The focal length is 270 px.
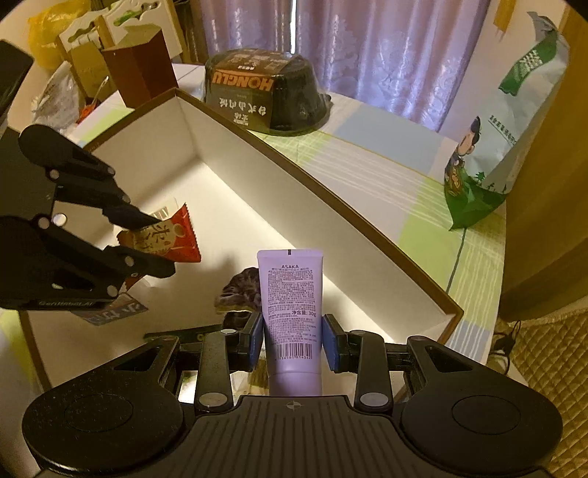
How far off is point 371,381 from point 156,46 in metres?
0.506

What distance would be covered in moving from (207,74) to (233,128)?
0.698 feet

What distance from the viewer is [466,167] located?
9.64 inches

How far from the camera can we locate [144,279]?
0.270 metres

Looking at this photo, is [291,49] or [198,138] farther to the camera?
[291,49]

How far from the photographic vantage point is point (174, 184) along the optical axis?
0.329 meters

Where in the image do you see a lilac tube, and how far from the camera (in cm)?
(290, 291), 15.0 cm

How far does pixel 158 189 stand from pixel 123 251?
0.672 feet

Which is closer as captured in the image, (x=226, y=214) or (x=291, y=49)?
(x=226, y=214)

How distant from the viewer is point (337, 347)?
3.97 inches

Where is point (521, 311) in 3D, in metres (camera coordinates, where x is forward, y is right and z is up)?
(0.603, 0.685, -0.169)

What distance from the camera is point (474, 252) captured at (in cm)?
28.6

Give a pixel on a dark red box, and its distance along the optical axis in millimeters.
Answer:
[140,66], 308 millimeters

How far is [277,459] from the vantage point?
4.0 centimetres

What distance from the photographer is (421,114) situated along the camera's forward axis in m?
1.109

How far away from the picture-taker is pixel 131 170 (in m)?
0.279

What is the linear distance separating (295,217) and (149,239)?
0.123m

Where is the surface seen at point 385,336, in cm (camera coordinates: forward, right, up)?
(24.5, 8.8, -7.8)

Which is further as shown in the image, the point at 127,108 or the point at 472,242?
the point at 127,108
